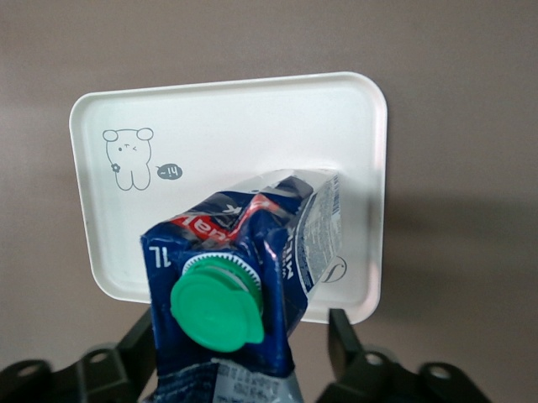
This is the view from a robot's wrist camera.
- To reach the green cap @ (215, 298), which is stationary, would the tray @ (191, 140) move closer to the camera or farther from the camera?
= closer
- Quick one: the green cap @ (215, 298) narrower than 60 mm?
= yep
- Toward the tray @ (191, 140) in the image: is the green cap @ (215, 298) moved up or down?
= up
